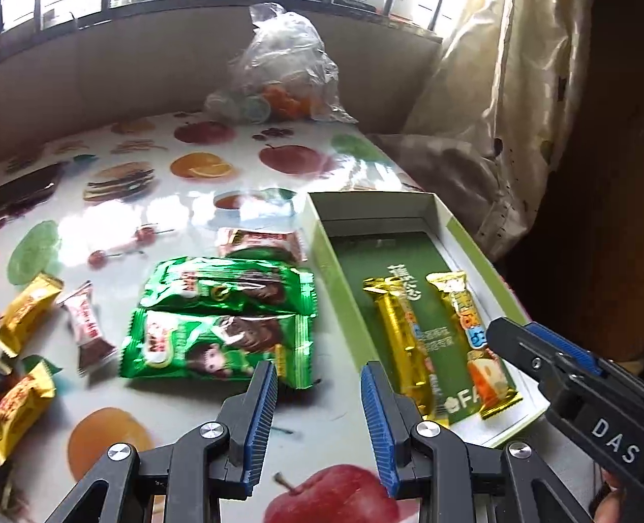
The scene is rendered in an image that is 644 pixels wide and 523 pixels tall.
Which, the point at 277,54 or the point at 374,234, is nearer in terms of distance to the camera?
the point at 374,234

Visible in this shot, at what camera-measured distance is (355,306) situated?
19.9 centimetres

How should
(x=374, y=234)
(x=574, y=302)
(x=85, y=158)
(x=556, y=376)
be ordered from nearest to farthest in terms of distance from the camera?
(x=556, y=376) < (x=374, y=234) < (x=85, y=158) < (x=574, y=302)

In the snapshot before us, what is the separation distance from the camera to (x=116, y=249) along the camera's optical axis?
0.783 ft

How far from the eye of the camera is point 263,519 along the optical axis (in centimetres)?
12.9

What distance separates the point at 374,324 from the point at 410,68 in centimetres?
66.2

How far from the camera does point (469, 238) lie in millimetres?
280

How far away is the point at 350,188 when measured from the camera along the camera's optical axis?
14.38 inches

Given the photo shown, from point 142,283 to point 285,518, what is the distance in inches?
7.87

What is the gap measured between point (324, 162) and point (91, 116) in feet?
1.45

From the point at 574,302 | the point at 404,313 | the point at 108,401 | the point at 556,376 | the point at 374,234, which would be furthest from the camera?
the point at 574,302

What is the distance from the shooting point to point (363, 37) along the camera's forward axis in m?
0.54

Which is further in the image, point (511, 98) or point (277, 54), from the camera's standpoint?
point (511, 98)

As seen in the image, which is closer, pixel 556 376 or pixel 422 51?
pixel 556 376

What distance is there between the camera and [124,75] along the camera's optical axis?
0.40m

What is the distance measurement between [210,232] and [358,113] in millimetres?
534

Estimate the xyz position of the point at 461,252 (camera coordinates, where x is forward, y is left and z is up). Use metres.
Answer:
(0.292, -0.139, 0.011)

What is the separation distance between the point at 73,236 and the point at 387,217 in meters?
0.33

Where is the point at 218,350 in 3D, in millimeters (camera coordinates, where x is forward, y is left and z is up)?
(183, 65, -55)

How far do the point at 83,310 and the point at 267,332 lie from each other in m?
0.14

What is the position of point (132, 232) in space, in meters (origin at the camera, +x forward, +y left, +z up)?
(0.257, 0.178, 0.031)

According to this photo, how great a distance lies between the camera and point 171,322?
7.58 inches

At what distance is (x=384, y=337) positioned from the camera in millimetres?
226
